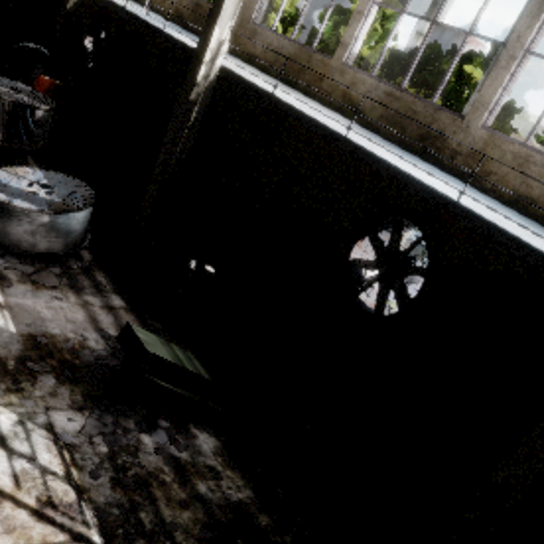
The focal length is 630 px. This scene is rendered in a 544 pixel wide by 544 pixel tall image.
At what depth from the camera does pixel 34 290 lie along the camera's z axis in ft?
33.7

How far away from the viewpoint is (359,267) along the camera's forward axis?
13.5m

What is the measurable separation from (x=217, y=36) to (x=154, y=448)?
350 inches

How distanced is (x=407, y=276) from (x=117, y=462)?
764 centimetres

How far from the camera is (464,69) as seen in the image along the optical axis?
105 feet

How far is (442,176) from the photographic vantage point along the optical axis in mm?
11564

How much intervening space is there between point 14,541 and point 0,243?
6.71m

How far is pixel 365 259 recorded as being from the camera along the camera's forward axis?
14.0 m

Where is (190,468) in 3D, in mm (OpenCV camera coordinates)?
(-1076, 2577, 7879)

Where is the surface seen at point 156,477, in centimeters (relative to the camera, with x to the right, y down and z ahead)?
(-143, 257, 743)

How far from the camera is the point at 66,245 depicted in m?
11.4

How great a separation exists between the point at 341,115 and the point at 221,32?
3.15 metres

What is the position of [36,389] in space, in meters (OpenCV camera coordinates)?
(-3.14, 1.57, 7.95)

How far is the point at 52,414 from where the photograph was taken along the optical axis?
25.0 ft

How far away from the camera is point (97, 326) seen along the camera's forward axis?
1014cm

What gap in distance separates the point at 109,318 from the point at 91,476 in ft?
13.1

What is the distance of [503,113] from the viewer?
98.7 ft
